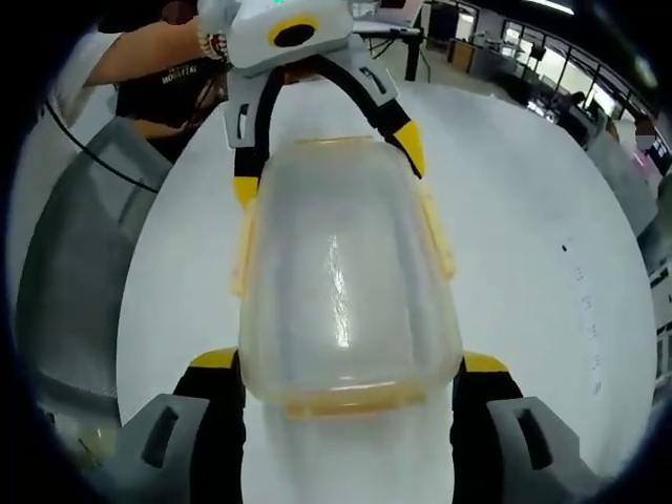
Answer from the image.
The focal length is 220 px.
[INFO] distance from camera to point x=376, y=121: 6 inches
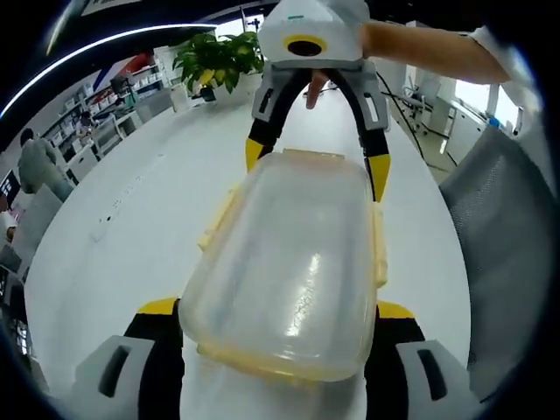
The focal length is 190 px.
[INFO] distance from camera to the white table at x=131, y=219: 10 inches
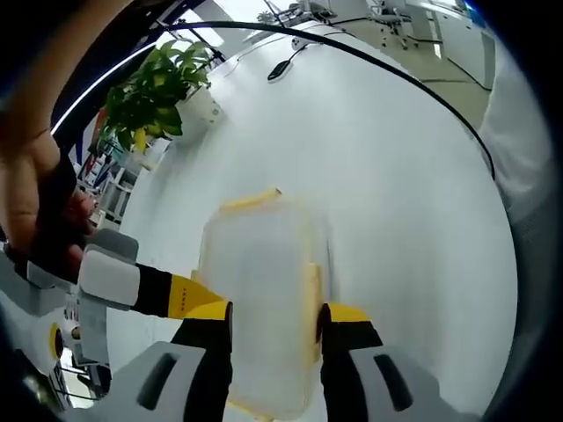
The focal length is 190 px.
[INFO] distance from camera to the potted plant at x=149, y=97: 11 inches
